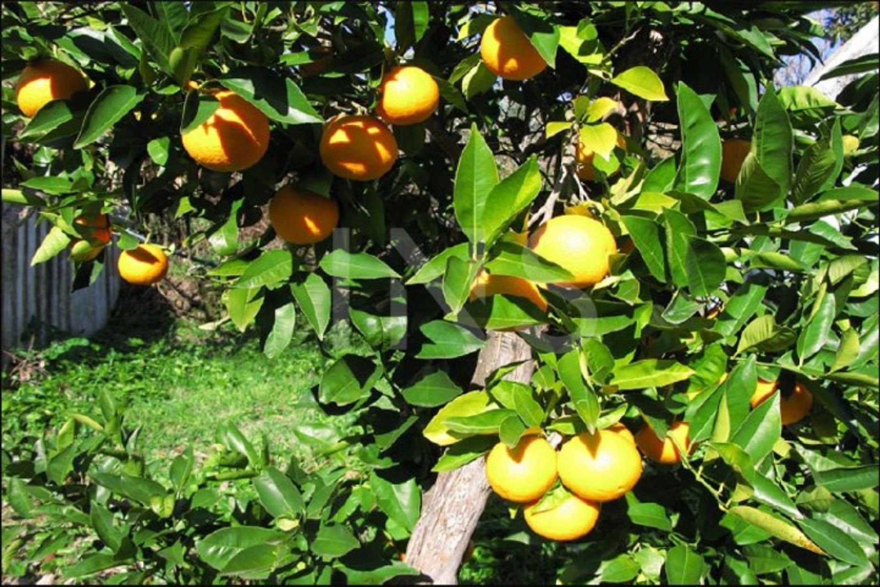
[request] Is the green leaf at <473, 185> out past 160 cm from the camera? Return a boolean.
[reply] False
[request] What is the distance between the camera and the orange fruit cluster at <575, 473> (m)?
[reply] Around 0.925 m
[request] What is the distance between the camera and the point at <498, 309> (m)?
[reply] Around 0.854 m
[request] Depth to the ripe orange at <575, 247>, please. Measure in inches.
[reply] Around 33.5 in
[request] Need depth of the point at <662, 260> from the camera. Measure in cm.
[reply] Around 85.6 cm
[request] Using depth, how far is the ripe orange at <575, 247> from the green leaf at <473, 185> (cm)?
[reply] Around 10.6 cm
